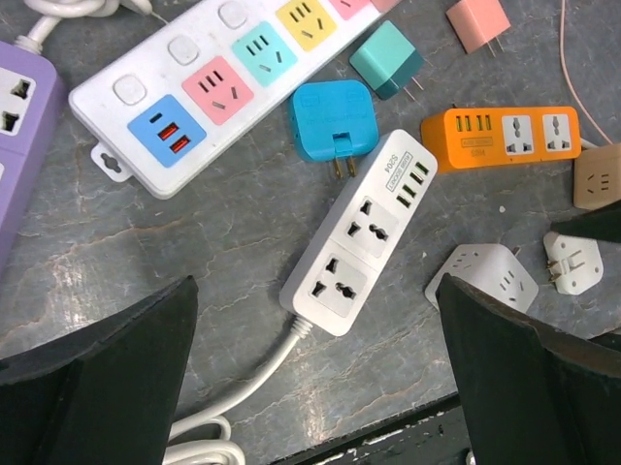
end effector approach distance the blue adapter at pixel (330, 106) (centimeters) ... 19.0
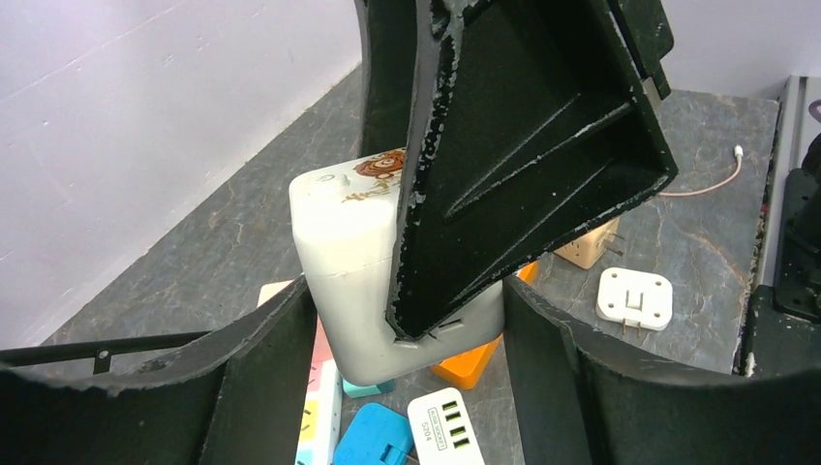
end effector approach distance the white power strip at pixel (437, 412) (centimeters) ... 2.8
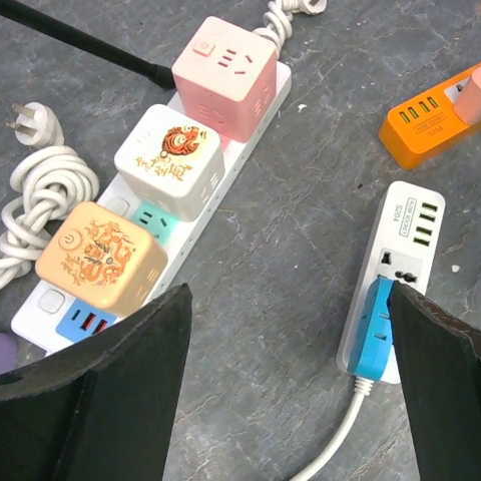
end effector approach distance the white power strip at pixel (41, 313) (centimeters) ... 7.9
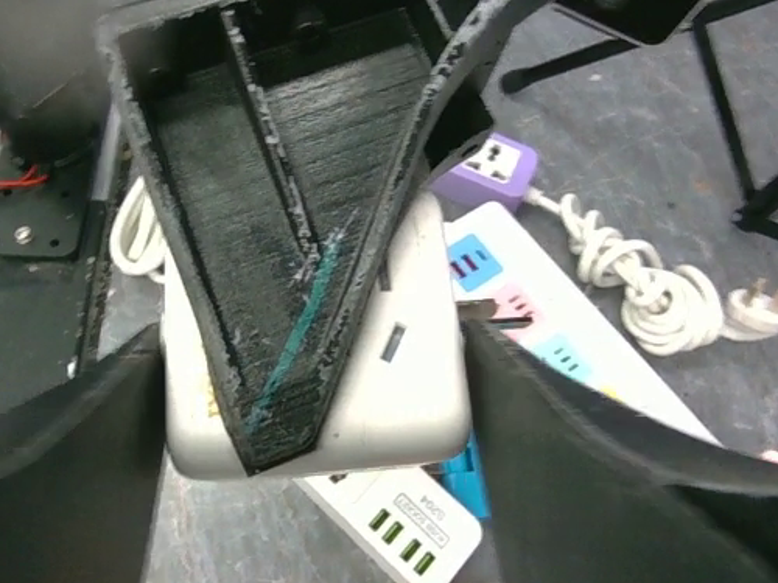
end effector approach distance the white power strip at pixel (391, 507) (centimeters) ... 4.2
